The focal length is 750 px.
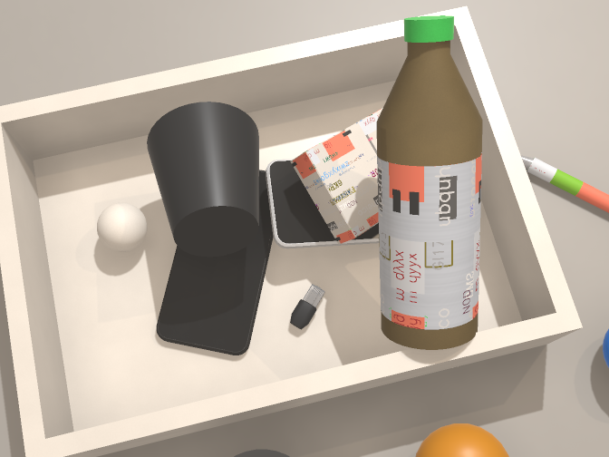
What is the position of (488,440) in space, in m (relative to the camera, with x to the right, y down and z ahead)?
(0.125, 0.144, 0.514)

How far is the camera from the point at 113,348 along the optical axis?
0.578m

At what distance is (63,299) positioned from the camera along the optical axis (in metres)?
0.589

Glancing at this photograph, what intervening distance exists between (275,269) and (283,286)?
0.57 inches

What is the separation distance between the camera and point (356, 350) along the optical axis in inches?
22.87

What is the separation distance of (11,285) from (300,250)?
218 millimetres

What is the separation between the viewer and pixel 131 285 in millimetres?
593

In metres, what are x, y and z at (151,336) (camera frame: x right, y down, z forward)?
(-0.118, 0.084, 0.582)

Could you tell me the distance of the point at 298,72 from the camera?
1.955 feet

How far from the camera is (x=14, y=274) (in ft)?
1.709

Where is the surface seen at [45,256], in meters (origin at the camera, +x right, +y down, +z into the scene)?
(-0.205, 0.022, 0.594)

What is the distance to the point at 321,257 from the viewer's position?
0.603 meters

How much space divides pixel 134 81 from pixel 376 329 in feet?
0.870

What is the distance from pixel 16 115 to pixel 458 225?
332 millimetres

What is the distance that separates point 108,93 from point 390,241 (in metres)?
0.242

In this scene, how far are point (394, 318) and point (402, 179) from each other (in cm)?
9.8

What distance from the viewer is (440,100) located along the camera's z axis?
452mm

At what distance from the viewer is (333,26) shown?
669 mm
